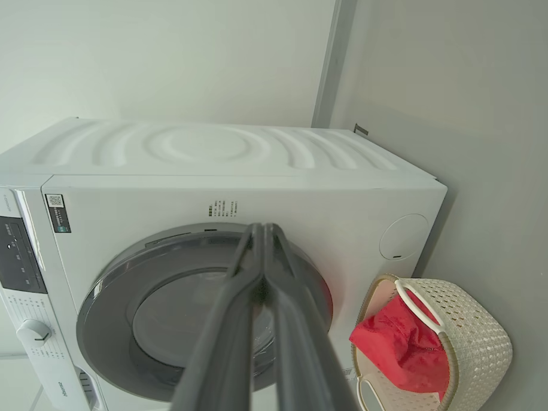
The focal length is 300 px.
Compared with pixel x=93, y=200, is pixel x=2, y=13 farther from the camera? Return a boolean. True
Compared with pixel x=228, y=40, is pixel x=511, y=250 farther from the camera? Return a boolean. False
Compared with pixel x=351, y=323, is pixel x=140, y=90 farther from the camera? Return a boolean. True
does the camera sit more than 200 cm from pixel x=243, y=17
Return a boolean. False
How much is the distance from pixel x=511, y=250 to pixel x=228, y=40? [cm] ~83.8 cm
